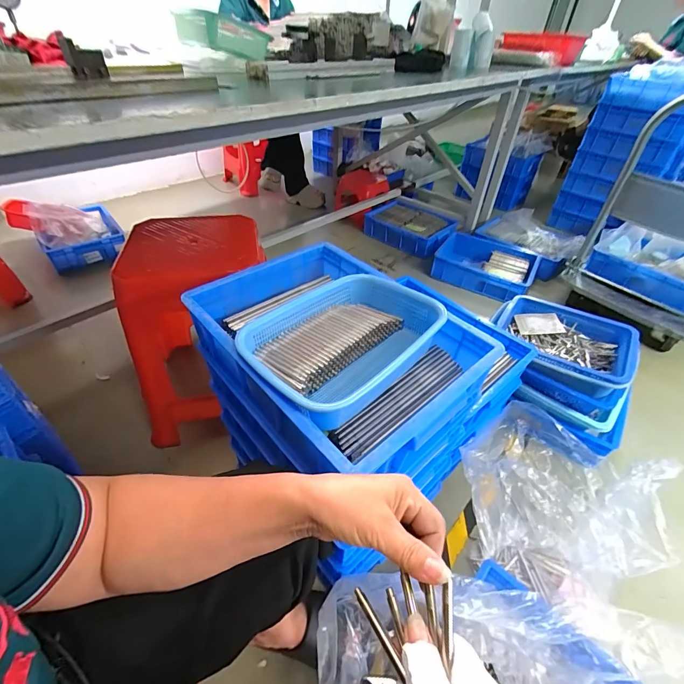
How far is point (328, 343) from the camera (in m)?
0.481
